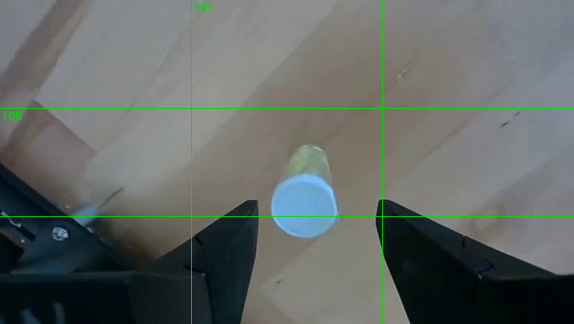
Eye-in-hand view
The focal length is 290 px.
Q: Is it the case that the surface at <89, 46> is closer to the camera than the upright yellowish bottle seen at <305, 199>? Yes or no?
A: no
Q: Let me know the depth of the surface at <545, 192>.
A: The camera is 169 mm from the surface at <545, 192>.
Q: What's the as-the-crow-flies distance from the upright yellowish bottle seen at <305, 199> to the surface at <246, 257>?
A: Roughly 39 mm.
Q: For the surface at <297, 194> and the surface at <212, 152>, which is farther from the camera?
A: The surface at <212, 152> is the farther one.
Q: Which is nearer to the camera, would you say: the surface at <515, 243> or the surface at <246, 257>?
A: The surface at <246, 257>.
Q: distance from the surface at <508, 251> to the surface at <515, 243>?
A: approx 7 mm
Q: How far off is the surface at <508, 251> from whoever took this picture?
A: I'd estimate 185 mm.
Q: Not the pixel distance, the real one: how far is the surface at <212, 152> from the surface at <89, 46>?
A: I'd say 92 mm.
